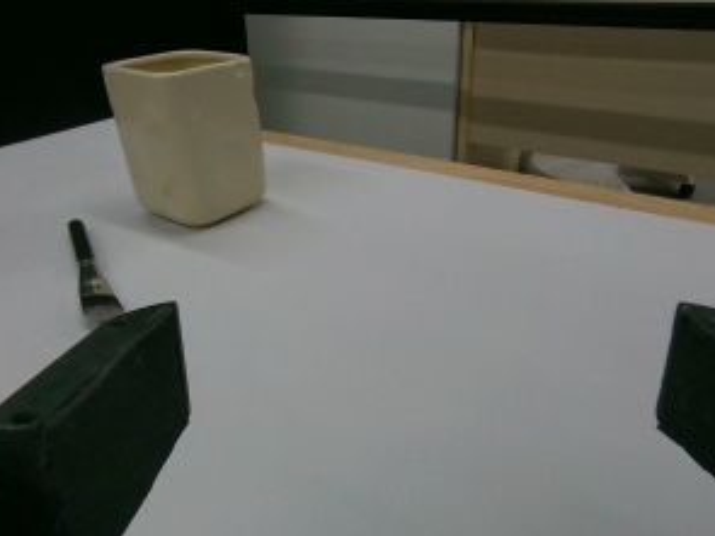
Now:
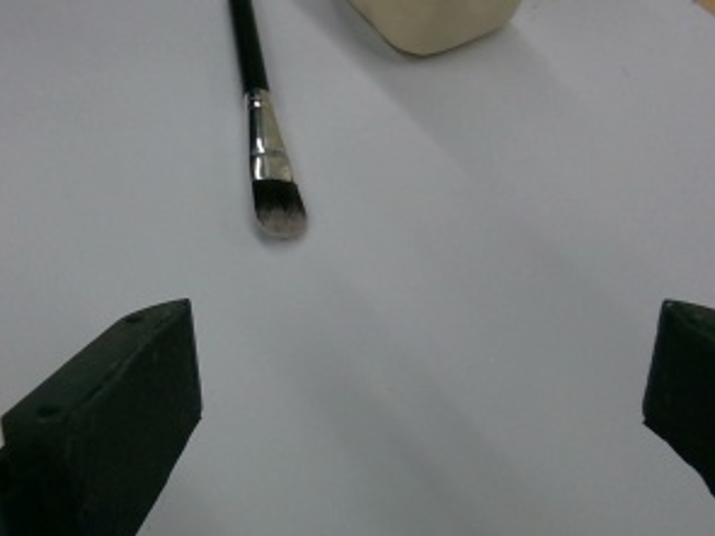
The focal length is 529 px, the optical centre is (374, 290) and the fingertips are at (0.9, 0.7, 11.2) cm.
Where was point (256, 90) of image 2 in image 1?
[85, 259]
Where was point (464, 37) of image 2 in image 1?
[231, 207]
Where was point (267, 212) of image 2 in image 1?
[91, 308]
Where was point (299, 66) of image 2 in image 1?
[119, 249]
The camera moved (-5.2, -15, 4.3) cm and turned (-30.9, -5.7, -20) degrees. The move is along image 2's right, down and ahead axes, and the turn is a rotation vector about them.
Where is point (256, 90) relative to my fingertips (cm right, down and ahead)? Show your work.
In image 1: (85, 259)
Lens distortion: small
With the camera's turn undone = (85, 259) rotated by (30.9, 5.7, 20) degrees = (175, -174)
Parallax in y = -174 − 90 = -264 px
Pixels from centre = -174 − 290 = -464 px
Depth = (focal length × move down − pixels from centre × move ahead) ÷ parallax = (529 × (-15) − (-464) × 4.3) ÷ (-264) = (-7935 − (-1995.2)) ÷ (-264) = -5939.8 ÷ (-264) = 22.5 cm
Right of the camera = (x − centre x) × depth ÷ focal length = (256 − 374) × 22.5 ÷ 529 = -5.0 cm
Down from the camera = (y − centre y) × depth ÷ focal length = (90 − 290) × 22.5 ÷ 529 = -8.5 cm
From the fingertips = (right, down, depth) − fingertips = (-5.0, -8.5, 22.5) − (0.9, 0.7, 11.2) = (-5.9, -9.2, 11.3) cm
Between the fingers? no
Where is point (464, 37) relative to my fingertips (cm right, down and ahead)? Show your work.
In image 1: (231, 207)
Lens distortion: small
With the camera's turn undone = (231, 207) rotated by (30.9, 5.7, 20) degrees = (358, -192)
Parallax in y = -192 − 37 = -229 px
Pixels from centre = -192 − 290 = -482 px
Depth = (focal length × move down − pixels from centre × move ahead) ÷ parallax = (529 × (-15) − (-482) × 4.3) ÷ (-229) = (-7935 − (-2072.6)) ÷ (-229) = -5862.4 ÷ (-229) = 25.6 cm
Right of the camera = (x − centre x) × depth ÷ focal length = (464 − 374) × 25.6 ÷ 529 = 4.4 cm
Down from the camera = (y − centre y) × depth ÷ focal length = (37 − 290) × 25.6 ÷ 529 = -12.2 cm
From the fingertips = (right, down, depth) − fingertips = (4.4, -12.2, 25.6) − (0.9, 0.7, 11.2) = (3.5, -12.9, 14.4) cm
Between the fingers? no
